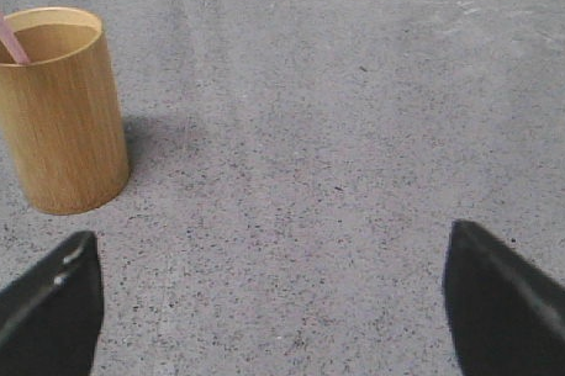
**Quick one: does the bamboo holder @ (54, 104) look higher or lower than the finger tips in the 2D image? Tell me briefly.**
The bamboo holder @ (54, 104) is higher in the 2D image.

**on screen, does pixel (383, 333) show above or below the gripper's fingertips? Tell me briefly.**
Pixel (383, 333) appears below the gripper's fingertips in the picture.

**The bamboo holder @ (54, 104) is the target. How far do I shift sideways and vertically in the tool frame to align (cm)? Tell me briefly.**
Move 14.2 cm left and 6.4 cm down.

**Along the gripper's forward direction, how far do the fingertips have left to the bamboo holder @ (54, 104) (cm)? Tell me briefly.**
Roughly 26.3 cm ahead of the tips.

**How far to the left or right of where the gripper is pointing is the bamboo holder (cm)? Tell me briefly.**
Estimate: 14.2 cm left.

